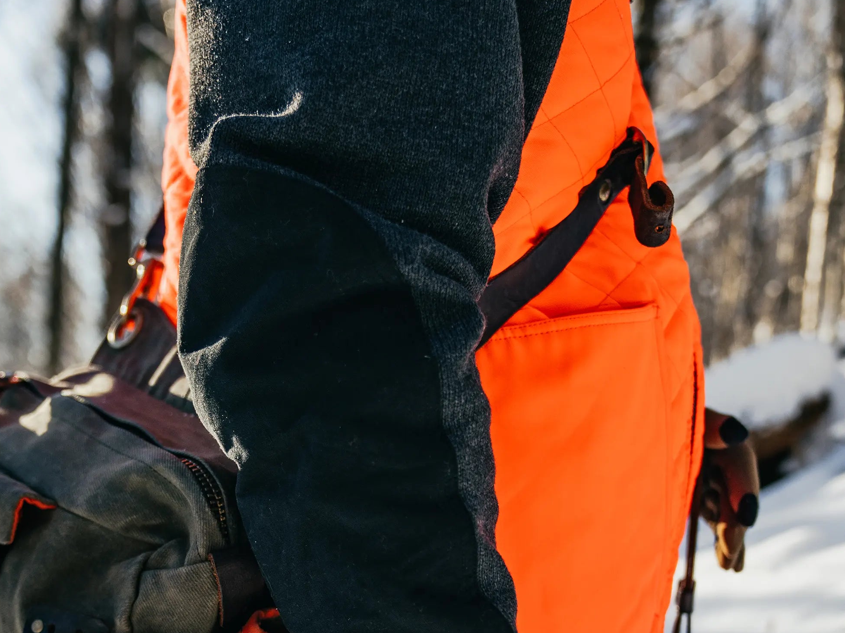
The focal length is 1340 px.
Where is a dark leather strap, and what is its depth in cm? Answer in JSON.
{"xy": [579, 231], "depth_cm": 88.9}
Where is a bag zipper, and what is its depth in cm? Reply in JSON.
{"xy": [187, 460], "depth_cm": 82.6}
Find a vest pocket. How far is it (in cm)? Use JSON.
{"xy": [581, 505], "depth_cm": 88.1}
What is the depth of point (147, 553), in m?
0.815
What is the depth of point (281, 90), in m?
0.718
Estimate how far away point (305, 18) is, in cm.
71.9
